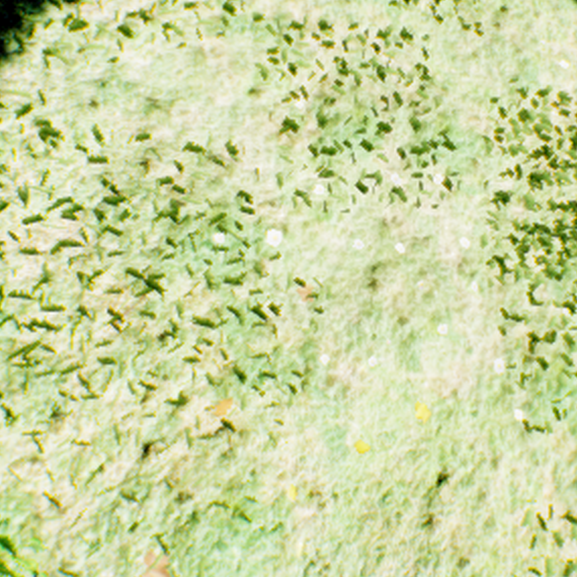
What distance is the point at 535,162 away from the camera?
4.88 m

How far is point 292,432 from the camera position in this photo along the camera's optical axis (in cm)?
362

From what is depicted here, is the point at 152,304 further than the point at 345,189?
No

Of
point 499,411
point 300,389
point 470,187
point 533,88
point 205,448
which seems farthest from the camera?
point 533,88

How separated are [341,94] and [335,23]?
0.63 meters

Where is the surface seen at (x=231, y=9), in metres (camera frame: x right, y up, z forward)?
(-0.36, 1.87, 4.22)

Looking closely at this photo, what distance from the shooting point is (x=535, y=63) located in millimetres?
5245

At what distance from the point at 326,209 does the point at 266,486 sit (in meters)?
1.61

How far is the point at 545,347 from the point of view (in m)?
4.37

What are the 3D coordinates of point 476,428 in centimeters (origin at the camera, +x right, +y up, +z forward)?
(118, -85, 401)

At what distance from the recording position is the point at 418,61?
4.75 metres

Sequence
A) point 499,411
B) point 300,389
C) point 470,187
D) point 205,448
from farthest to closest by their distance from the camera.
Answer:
point 470,187 → point 499,411 → point 300,389 → point 205,448

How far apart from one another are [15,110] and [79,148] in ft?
1.23

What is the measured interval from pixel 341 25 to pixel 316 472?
10.1ft

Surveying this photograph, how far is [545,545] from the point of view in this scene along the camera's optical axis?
3938 millimetres

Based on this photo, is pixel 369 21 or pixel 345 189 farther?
pixel 369 21

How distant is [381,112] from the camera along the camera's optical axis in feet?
14.7

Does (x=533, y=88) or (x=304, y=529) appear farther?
(x=533, y=88)

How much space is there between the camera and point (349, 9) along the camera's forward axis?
4657 mm

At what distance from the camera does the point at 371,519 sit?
363 centimetres

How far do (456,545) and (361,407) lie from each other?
3.05 feet

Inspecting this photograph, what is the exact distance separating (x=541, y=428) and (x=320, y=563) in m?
1.64

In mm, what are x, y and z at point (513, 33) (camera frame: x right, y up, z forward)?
(1989, 2257, 5262)
